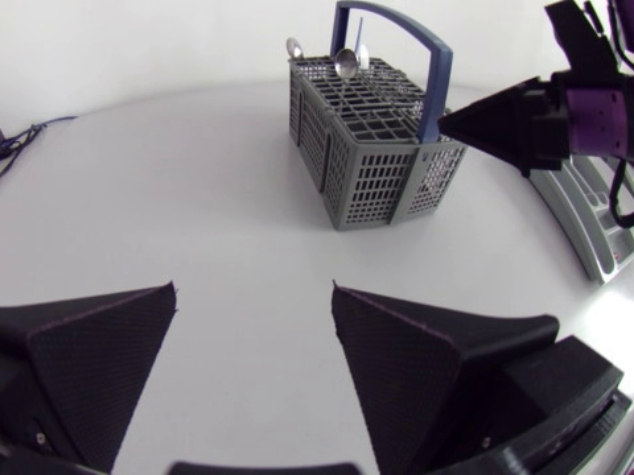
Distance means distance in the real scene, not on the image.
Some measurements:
Going straight from point 153,78 to point 218,401 covers 0.577 m.
Going straight from point 127,141 to point 429,128 covers 0.445 m.
Going straight from point 145,362 to point 338,173 covers 0.247 m.
